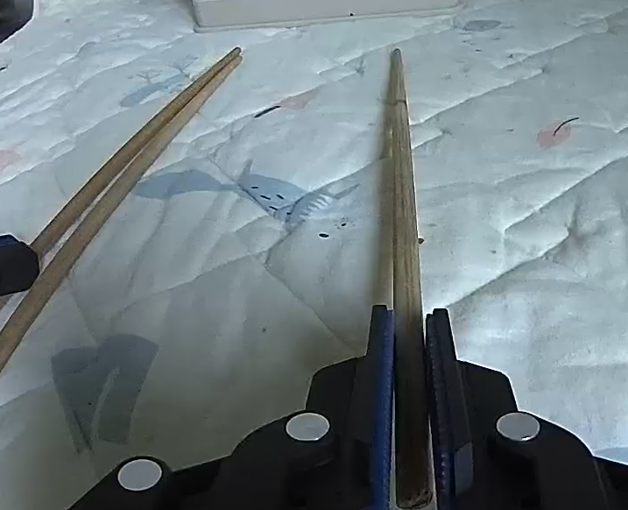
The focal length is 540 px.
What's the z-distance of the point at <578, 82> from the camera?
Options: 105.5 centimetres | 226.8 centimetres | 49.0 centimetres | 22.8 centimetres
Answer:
22.8 centimetres
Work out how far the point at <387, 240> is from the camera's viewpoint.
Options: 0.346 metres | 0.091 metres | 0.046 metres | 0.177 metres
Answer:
0.177 metres
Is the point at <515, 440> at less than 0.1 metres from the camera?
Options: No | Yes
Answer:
Yes
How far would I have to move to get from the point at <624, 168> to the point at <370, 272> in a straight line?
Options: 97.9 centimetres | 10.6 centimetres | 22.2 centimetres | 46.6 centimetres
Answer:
10.6 centimetres
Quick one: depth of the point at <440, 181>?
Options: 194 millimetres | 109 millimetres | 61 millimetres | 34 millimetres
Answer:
194 millimetres
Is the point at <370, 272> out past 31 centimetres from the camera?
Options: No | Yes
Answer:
No
